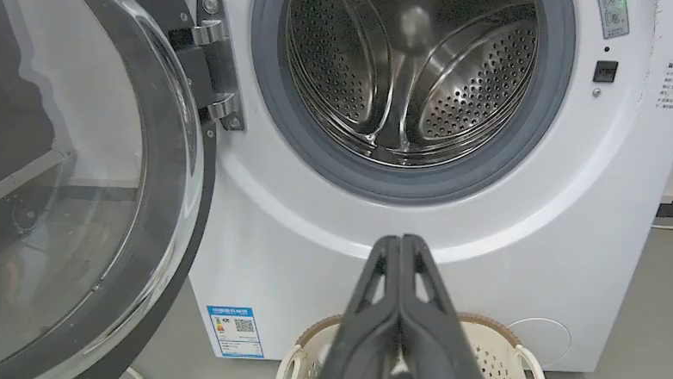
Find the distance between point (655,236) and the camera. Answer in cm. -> Roughly 90.2 cm.
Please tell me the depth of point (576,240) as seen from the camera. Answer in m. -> Roughly 0.477 m from the viewpoint.
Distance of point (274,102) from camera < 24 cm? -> no
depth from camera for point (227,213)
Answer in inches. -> That's 21.9 in.
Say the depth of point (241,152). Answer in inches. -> 21.0 in or so.
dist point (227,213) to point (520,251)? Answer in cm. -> Somewhere around 37.2 cm.
